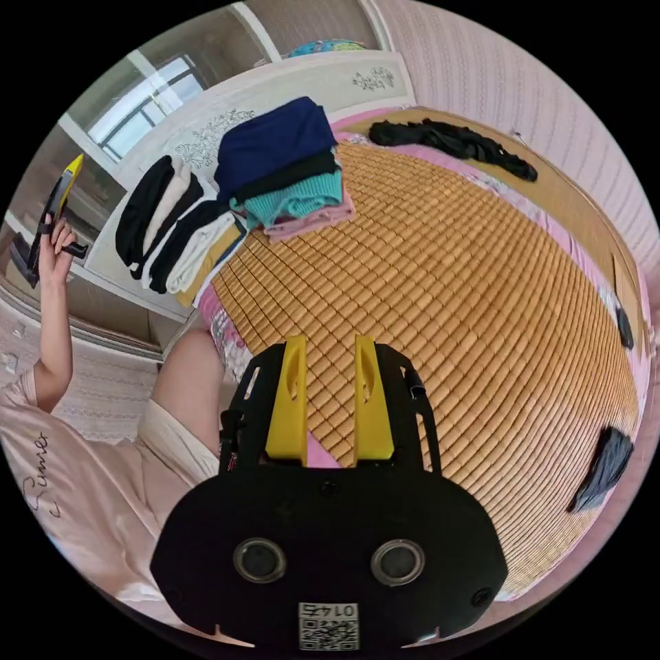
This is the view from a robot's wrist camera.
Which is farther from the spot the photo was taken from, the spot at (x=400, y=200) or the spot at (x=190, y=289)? the spot at (x=190, y=289)
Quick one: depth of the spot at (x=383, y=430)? 0.065m
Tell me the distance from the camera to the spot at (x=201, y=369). 0.432m
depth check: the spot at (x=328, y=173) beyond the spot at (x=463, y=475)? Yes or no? yes
